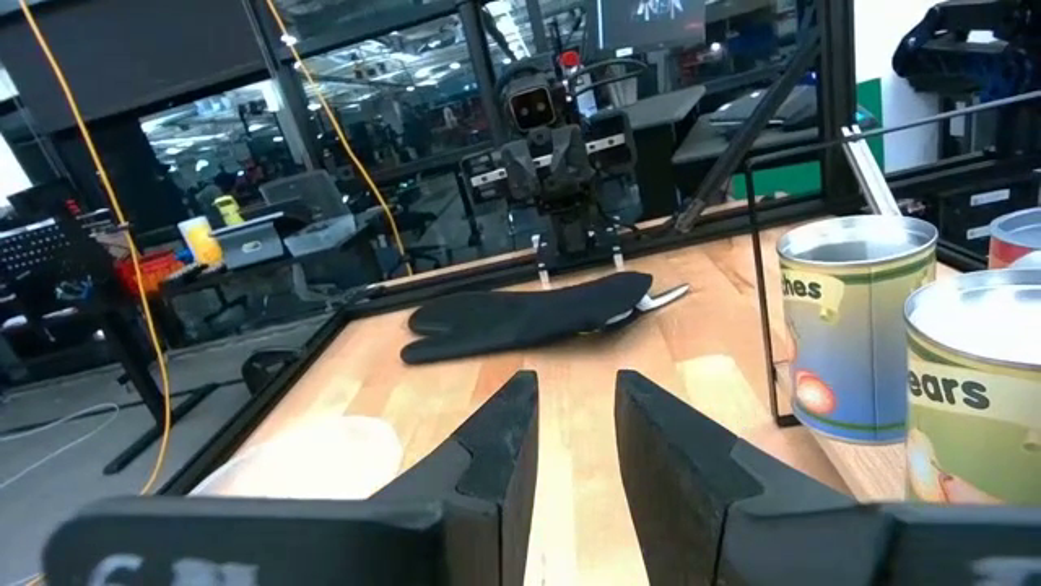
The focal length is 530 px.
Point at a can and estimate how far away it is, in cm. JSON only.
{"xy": [848, 332], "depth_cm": 24.9}
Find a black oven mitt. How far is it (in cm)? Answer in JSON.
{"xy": [472, 324], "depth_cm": 63.1}
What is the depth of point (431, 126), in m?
3.417
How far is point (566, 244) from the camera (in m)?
0.743
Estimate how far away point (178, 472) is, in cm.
47.1
